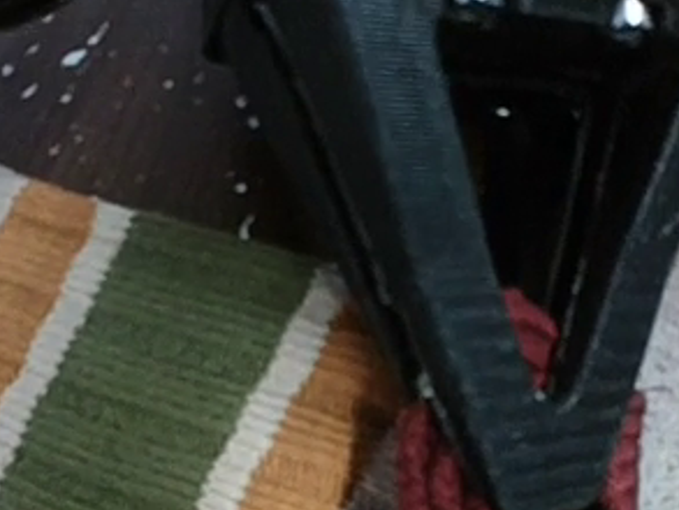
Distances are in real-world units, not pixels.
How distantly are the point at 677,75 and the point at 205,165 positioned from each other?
0.087 m

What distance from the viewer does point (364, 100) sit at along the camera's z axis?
78 mm

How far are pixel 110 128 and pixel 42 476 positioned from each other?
7.1cm

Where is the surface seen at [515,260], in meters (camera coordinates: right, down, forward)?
(0.024, 0.001, 0.103)

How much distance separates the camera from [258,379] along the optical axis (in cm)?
11.5

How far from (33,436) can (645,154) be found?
96 millimetres

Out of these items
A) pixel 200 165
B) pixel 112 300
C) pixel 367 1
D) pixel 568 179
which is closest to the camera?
pixel 367 1

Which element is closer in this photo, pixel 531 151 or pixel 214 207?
pixel 531 151

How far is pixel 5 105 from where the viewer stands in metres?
0.154

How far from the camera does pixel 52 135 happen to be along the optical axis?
5.89 inches

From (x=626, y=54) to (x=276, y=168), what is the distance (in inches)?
2.85

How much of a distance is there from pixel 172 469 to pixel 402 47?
68 mm

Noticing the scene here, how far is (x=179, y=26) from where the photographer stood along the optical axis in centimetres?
16.4

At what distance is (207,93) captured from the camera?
0.153 m

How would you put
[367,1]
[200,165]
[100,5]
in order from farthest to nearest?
[100,5]
[200,165]
[367,1]

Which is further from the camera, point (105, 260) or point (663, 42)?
point (105, 260)

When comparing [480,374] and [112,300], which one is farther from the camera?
[112,300]

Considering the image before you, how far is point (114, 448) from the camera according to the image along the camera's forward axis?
11.0 centimetres

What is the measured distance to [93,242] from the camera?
0.130 m

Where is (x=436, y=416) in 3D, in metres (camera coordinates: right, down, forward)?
(0.012, 0.020, 0.095)

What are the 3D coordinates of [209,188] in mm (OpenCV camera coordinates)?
(-24, -12, 142)

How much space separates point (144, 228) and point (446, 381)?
2.58 inches

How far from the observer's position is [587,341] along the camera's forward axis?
3.58 inches
